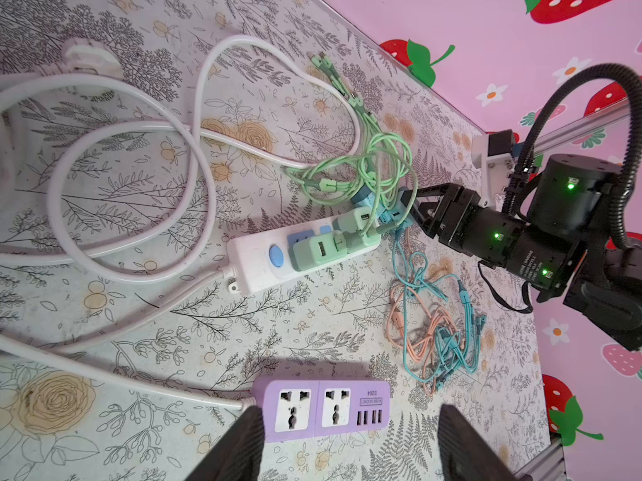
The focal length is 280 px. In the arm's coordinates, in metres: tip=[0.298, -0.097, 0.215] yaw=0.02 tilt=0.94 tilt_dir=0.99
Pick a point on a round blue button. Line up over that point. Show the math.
Round blue button: pixel (274, 252)
Where the gripper would land: (218, 368)
Gap right in the picture ≈ 0.032 m
Gap up in the picture ≈ 0.097 m
Picture right, in the arm's axes = (cos(yaw), sin(yaw)) = (cos(0.02), sin(0.02)) = (1.000, 0.020)
Picture up, in the arm's axes = (-sin(yaw), cos(yaw)) = (-0.020, 1.000)
Move = gap right · picture right + gap up · picture up = 0.032 · (1.000, 0.020) + 0.097 · (-0.020, 1.000) = (0.030, 0.098) m
New position = tip + move = (0.298, -0.097) + (0.030, 0.098) = (0.328, 0.001) m
Length of the move = √(0.030² + 0.098²) = 0.102 m
Already lined up (within 0.02 m)? 0.102 ≥ 0.02, so no
